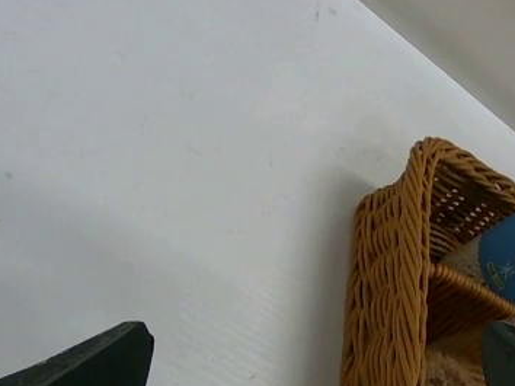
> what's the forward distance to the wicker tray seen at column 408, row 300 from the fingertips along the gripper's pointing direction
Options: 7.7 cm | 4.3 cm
7.7 cm
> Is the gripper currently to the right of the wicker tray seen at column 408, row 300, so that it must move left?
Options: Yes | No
No
